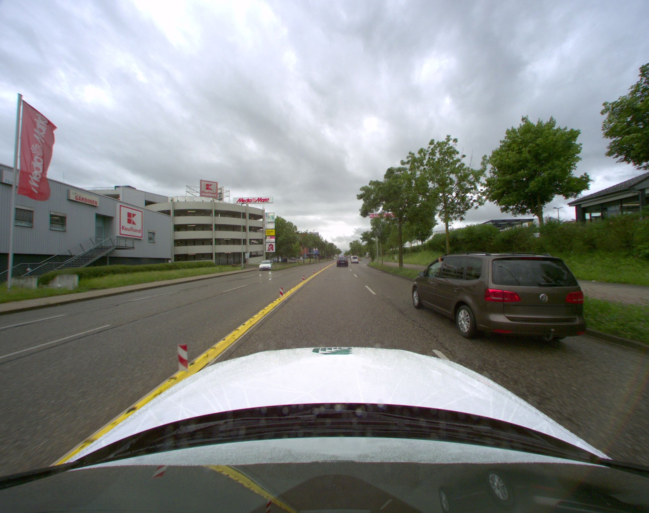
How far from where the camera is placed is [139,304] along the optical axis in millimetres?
9629

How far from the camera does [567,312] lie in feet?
10.8

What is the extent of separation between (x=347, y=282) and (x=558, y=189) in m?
21.0

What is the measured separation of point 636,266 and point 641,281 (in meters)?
2.82

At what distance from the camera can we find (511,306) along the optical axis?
3.49m

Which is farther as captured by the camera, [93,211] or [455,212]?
[93,211]

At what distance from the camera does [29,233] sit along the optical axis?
69.1ft

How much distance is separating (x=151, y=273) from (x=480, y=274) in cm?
2614

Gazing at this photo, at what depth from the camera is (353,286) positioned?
12471mm

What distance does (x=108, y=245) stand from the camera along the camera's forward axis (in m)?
29.2

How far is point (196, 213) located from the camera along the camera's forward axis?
51.4m

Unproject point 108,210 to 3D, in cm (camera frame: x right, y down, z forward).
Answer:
(-2616, -527, 2878)

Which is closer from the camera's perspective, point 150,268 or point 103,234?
point 150,268

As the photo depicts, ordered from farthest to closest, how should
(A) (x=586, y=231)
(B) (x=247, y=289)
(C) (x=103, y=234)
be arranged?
(C) (x=103, y=234) > (A) (x=586, y=231) > (B) (x=247, y=289)

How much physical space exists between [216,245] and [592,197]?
178 ft

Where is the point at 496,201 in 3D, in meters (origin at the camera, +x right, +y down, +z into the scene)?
(16.80, -5.27, 24.33)

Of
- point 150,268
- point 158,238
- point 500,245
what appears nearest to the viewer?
point 500,245

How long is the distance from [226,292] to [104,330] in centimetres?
591

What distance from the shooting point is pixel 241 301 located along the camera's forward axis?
28.9 feet

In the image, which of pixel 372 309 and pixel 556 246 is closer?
pixel 372 309

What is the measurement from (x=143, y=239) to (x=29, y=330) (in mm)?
33853

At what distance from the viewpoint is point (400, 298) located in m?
8.81

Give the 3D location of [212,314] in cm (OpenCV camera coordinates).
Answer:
(-327, 166, 682)
